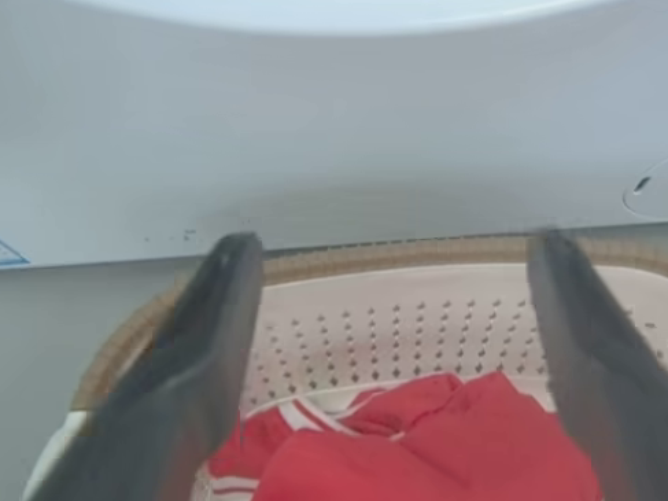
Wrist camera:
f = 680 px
For this image, determine the depth of pixel (13, 275). Use mm. Answer in JSON. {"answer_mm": 483}
What's the front-to-back distance from pixel (299, 13) to pixel (412, 356), relative to the camera? Use mm. Answer in JSON. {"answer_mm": 133}
If I'm looking through this camera, how far away is pixel (578, 165)? Use mm. Answer in JSON. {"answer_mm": 351}
How far does the camera sit from pixel (633, 118)? Use mm. Answer in JSON. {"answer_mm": 311}
Looking at this photo, is pixel (318, 437) or pixel (73, 266) farther from where the picture was taken? Answer in JSON. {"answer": "pixel (73, 266)"}
